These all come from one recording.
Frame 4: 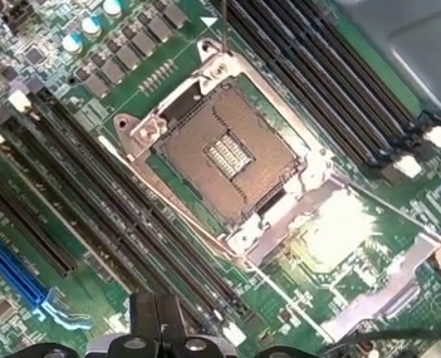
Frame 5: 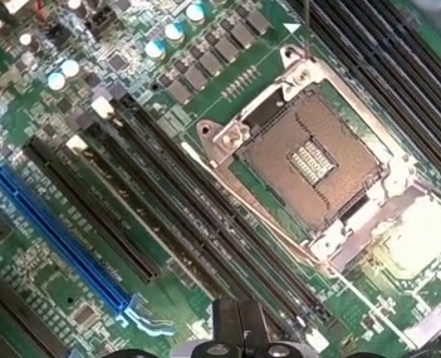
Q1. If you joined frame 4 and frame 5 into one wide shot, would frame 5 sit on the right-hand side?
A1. no

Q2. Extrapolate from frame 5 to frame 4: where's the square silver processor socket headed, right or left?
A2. left

